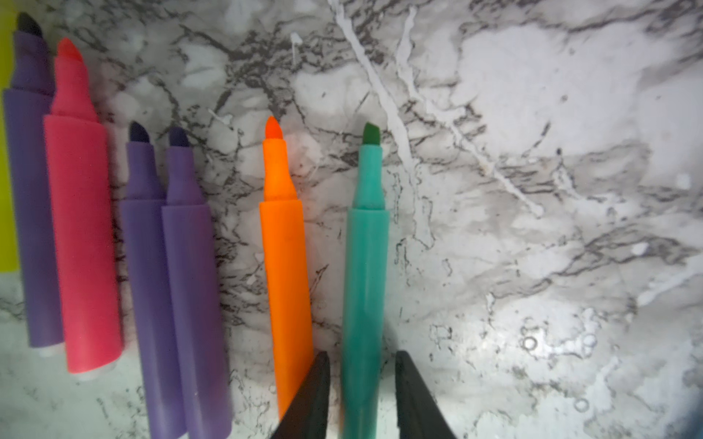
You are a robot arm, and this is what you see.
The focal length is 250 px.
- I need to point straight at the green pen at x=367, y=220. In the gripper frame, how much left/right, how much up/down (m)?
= right: 0.003 / up: 0.053
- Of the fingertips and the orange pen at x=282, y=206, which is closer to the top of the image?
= the orange pen at x=282, y=206
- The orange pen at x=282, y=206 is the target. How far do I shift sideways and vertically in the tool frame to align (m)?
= left: 0.026 / up: 0.055
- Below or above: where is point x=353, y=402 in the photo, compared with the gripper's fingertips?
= below
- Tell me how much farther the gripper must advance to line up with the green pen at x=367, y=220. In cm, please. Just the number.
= 1.0
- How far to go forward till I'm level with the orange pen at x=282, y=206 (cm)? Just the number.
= 1.5
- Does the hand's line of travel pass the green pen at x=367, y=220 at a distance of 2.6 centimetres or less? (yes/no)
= no
